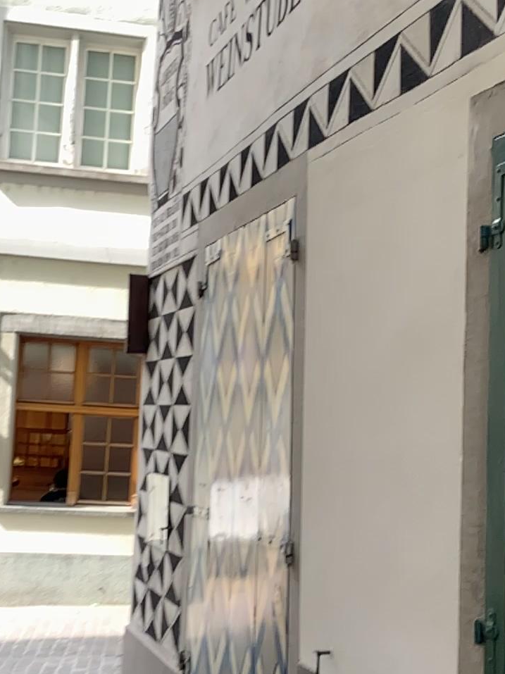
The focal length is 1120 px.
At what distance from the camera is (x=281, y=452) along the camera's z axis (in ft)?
15.0

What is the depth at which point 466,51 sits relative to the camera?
318 cm

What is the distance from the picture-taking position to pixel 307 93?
4434 mm

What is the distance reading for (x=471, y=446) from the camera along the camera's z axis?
304cm

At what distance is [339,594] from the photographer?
390 centimetres

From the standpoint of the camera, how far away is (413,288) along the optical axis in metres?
3.46

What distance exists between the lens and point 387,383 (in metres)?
3.62

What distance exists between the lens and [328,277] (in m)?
4.13

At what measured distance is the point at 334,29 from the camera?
13.8 feet
